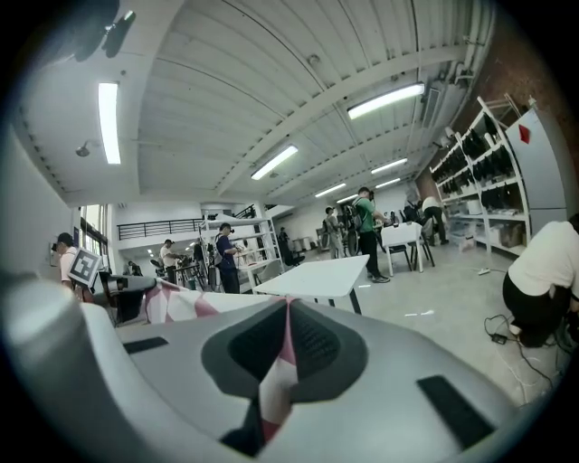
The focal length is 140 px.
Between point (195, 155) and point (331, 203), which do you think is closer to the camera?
point (195, 155)

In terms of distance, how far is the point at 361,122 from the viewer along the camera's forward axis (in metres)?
2.13

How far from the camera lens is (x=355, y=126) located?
2233 mm

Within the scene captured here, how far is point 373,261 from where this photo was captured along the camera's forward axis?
2.09m

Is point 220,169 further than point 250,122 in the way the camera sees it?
Yes

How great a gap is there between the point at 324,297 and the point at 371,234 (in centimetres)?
188.7

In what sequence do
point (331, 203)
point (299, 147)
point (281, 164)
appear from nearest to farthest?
point (299, 147) → point (281, 164) → point (331, 203)

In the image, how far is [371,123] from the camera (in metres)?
2.16

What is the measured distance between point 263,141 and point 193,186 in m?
2.24

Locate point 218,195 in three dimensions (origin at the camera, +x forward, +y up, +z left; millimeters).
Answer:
(3498, 1051, 2066)

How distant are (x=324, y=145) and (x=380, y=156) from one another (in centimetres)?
238.6

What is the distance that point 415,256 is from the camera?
6.005 ft

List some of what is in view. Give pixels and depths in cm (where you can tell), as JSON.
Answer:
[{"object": "table", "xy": [326, 270], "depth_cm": 99.8}, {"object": "cloth", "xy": [270, 389]}]

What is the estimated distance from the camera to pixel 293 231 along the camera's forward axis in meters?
5.45

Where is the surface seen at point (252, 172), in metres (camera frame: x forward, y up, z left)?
(3.246, 1.558, 0.996)

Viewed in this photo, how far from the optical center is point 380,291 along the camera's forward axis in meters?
1.72

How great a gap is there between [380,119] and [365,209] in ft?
6.82

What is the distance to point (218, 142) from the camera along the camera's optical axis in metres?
1.93
